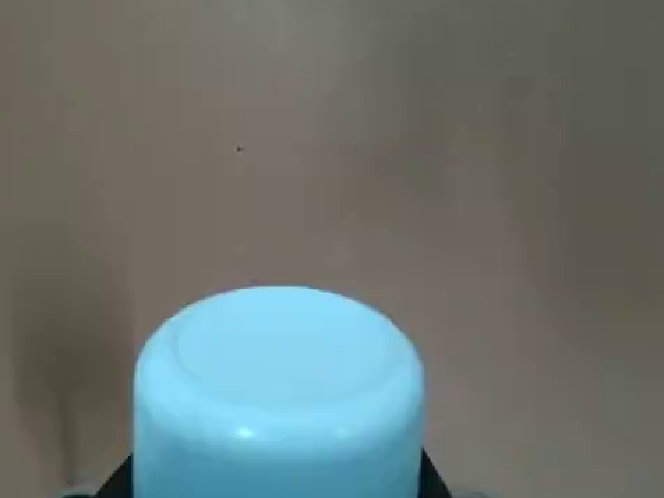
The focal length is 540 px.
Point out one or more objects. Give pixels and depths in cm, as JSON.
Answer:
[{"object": "blue IKEA cup", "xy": [279, 421], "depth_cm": 8.4}]

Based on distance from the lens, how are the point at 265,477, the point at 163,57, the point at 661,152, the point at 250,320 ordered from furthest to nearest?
the point at 163,57
the point at 661,152
the point at 250,320
the point at 265,477

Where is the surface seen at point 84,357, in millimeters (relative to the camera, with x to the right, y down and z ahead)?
(-219, 96, 467)

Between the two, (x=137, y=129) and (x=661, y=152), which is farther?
(x=137, y=129)

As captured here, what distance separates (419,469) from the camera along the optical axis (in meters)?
0.107

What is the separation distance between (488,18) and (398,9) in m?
0.069

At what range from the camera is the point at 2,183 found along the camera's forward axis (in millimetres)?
472

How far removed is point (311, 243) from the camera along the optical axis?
1.448ft

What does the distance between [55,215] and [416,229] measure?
31.2 centimetres

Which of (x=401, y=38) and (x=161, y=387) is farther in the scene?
(x=401, y=38)

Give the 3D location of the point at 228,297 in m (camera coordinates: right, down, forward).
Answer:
(-0.023, 0.011, 0.118)

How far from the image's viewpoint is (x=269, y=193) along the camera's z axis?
0.445 metres

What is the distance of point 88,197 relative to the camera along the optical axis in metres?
0.463

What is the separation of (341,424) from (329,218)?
35.7 cm

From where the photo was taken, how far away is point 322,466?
0.275ft

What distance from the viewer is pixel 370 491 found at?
89 mm

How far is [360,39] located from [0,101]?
12.53 inches

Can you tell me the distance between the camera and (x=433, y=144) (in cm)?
42.9
